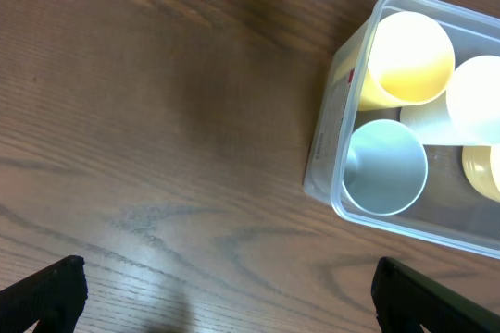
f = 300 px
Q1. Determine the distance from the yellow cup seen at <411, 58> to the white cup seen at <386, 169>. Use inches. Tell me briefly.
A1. Roughly 4.0 inches.

